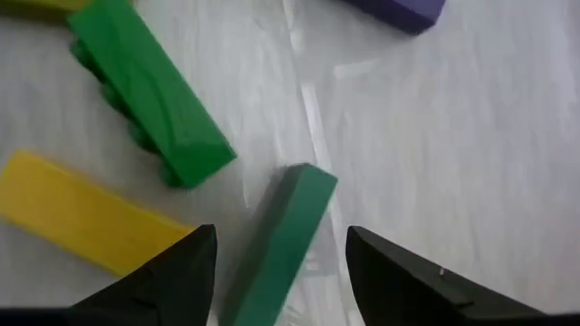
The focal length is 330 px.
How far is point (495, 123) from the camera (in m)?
0.153
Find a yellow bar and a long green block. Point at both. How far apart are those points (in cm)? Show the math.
Yellow bar: pixel (41, 197), depth: about 11.4 cm
Long green block: pixel (117, 49), depth: about 10.2 cm
Gap in the image plane: about 5.6 cm
Depth gap = 11.4 - 10.2 = 1.2 cm
Straight-line distance = sqrt(gap in the image plane^2 + depth gap^2) = sqrt(5.6^2 + 1.2^2) = 5.7 cm
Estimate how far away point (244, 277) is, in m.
0.123
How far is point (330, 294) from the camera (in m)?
0.142
